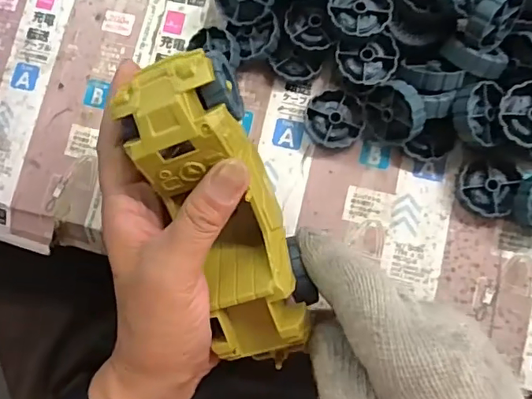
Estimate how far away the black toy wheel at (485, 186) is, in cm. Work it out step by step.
Opposite edges: (456, 182), (521, 182)
Actual size ≈ 4.2 cm
Apparent size = 521 - 456 = 65 px
Focal length ≈ 510 px
Depth = focal length × actual size / apparent size = 510 × 4.2 / 65 = 33.0 cm
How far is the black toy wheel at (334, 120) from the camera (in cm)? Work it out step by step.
Opposite edges: (304, 120), (365, 120)
Actual size ≈ 4.1 cm
Apparent size = 365 - 304 = 61 px
Depth = focal length × actual size / apparent size = 510 × 4.1 / 61 = 34.3 cm
